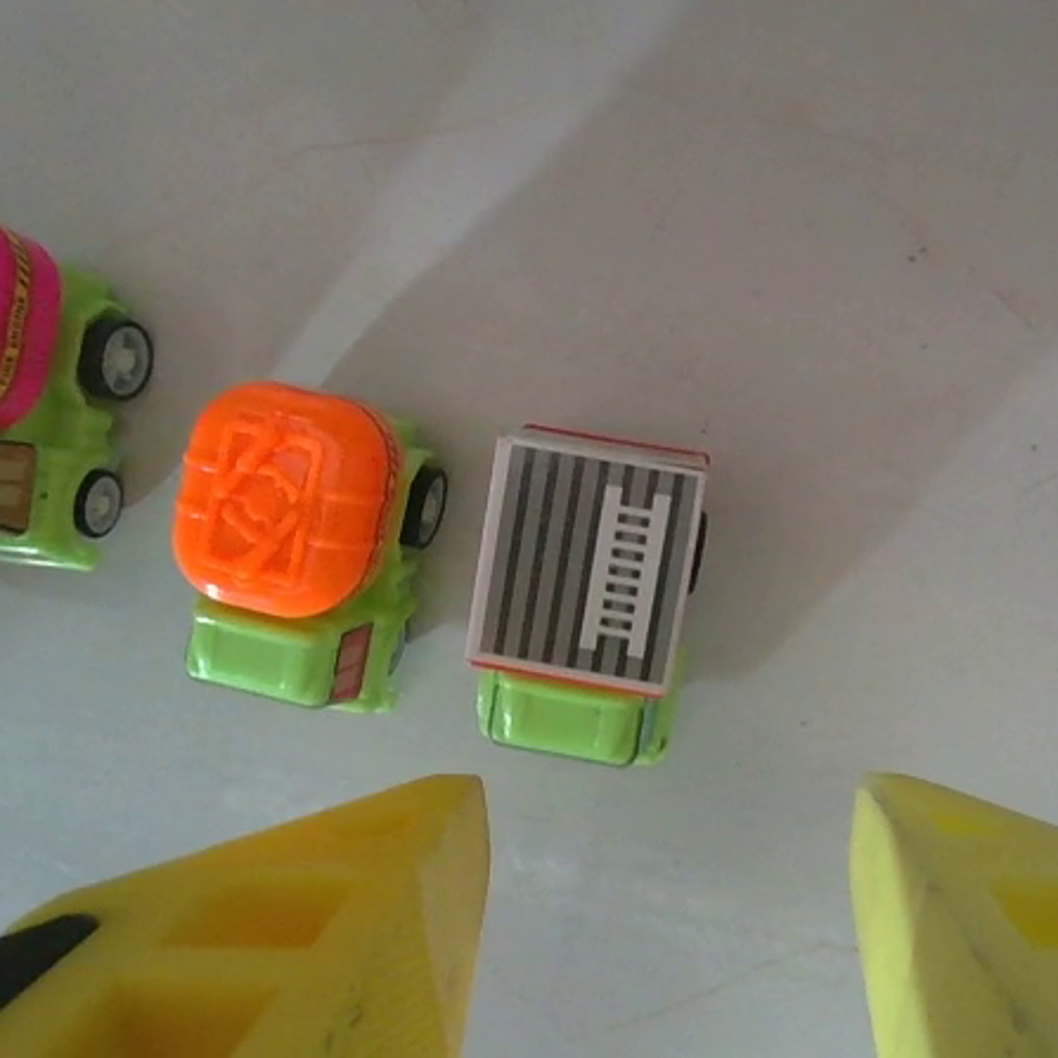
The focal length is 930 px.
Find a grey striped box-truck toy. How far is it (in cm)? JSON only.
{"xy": [592, 524], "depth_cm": 11.3}
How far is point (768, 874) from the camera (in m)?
0.152
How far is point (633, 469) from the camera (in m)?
0.112
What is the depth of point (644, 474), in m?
0.112
